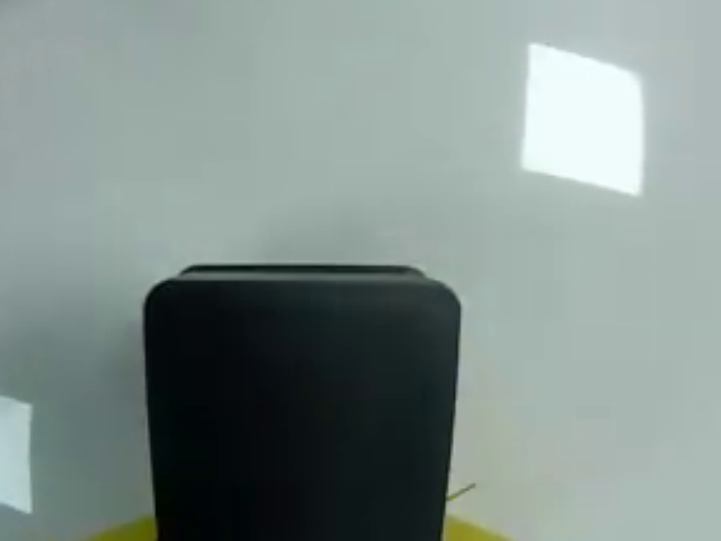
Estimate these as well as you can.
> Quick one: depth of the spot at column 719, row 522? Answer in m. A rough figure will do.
Maybe 0.12 metres.
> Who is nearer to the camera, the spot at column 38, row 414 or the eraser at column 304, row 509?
The eraser at column 304, row 509 is closer.
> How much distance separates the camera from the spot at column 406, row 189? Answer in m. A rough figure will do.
Roughly 0.11 metres.
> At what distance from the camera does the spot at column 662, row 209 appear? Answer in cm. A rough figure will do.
About 12 centimetres.
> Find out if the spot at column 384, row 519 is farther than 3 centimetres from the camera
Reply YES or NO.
YES
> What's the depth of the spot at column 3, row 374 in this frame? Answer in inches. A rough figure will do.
It's roughly 4 inches from the lens.
